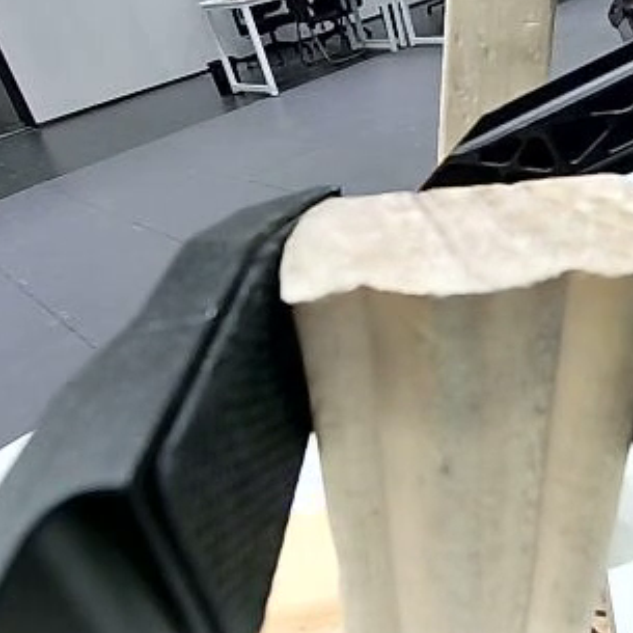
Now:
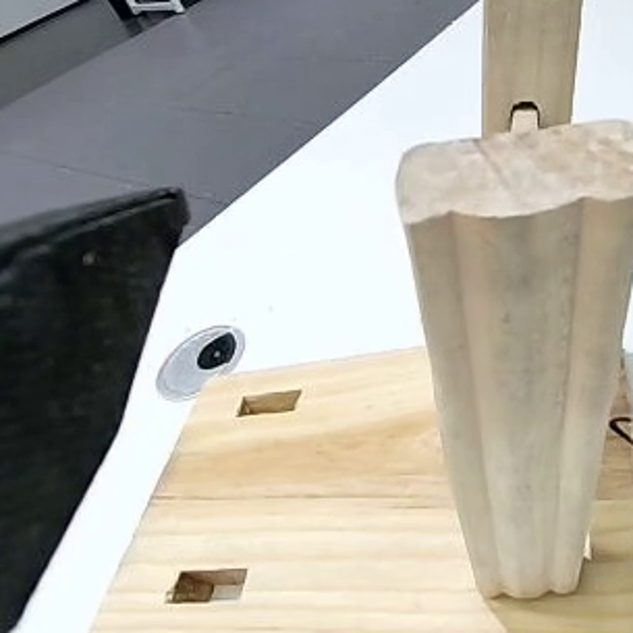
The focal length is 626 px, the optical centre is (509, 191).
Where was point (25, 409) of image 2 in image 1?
on the gripper
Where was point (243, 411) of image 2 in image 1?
hidden
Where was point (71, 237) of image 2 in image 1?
on the gripper
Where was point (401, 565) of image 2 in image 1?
out of view
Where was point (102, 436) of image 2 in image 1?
on the gripper
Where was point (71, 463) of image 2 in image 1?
on the gripper
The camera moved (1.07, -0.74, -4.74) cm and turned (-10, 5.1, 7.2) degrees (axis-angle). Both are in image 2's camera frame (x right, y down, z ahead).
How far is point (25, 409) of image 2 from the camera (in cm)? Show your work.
In image 1: it moves with the camera, so can't triangulate
Estimated depth ≈ 6.6 cm
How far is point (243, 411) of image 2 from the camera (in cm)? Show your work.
In image 1: hidden, so can't triangulate
Estimated depth ≈ 34.3 cm
